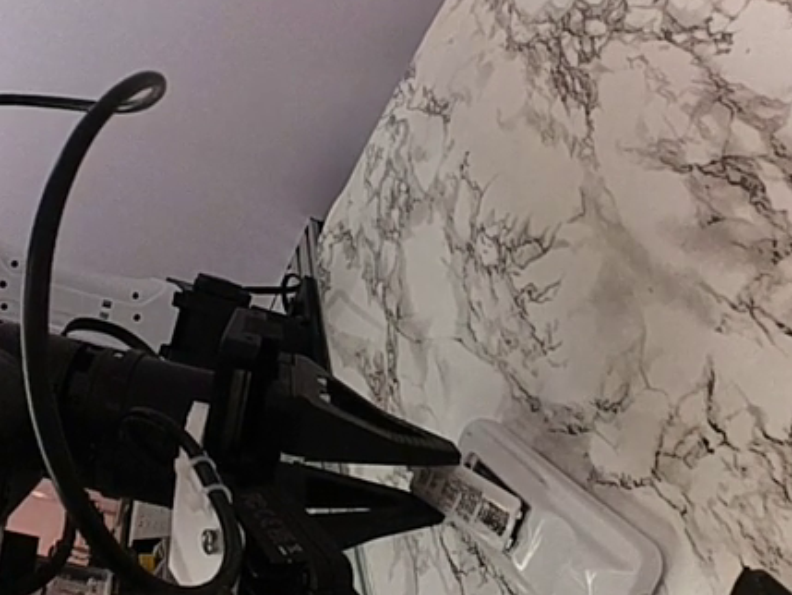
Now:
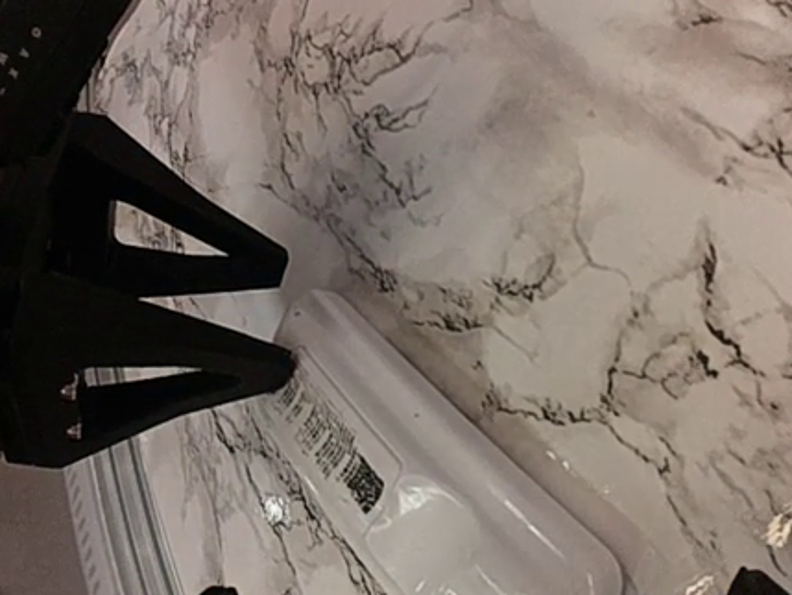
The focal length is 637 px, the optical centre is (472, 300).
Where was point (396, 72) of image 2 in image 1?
[540, 260]
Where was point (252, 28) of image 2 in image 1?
[442, 216]
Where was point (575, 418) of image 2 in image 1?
[637, 484]
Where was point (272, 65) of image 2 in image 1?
[458, 248]
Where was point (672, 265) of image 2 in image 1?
[691, 385]
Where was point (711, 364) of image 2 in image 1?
[710, 445]
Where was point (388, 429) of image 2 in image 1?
[525, 493]
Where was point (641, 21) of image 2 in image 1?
[679, 223]
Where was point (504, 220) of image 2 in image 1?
[602, 362]
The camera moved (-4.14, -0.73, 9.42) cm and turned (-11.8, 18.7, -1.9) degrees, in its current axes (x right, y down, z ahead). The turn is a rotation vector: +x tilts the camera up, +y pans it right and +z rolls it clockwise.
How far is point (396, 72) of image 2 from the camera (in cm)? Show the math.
Same point in image 1: (540, 260)
Lens distortion: too large to triangulate
Depth by eye ≈ 21.1 cm
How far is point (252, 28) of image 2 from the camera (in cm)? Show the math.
Same point in image 1: (442, 216)
Lens distortion: too large to triangulate
Depth by eye ≈ 29.4 cm
